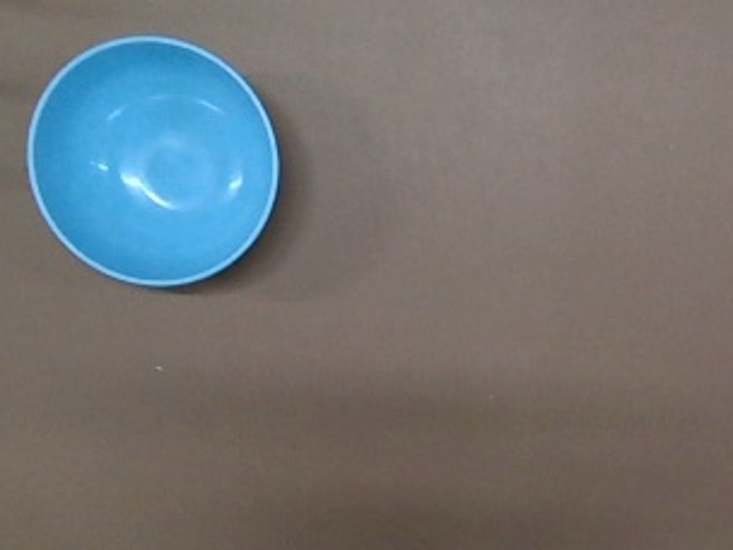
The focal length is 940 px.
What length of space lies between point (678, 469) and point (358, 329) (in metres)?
0.226

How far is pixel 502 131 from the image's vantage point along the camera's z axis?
575 millimetres

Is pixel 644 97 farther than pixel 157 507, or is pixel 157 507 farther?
pixel 157 507

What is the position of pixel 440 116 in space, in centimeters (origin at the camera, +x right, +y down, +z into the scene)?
(4.6, -9.6, 57.8)

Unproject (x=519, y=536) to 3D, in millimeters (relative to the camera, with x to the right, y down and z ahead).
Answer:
(99, 170, 590)

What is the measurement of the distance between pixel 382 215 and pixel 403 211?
14 mm

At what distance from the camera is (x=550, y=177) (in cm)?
57.4

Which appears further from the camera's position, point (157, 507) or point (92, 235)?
point (157, 507)

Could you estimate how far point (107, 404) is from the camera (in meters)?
0.609

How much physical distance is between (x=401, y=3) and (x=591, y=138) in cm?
14.0

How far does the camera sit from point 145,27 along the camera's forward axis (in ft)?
1.938

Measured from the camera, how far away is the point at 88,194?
575mm

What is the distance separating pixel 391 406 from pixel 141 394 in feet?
0.511

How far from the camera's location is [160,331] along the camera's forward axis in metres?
0.603

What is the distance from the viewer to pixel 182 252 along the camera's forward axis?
1.898 ft

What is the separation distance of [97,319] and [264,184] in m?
0.139

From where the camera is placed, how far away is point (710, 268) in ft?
1.863

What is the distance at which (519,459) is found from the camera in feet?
1.927

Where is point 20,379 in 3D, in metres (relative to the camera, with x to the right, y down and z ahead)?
(-0.211, 0.066, 0.613)

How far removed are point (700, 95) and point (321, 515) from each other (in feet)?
1.169
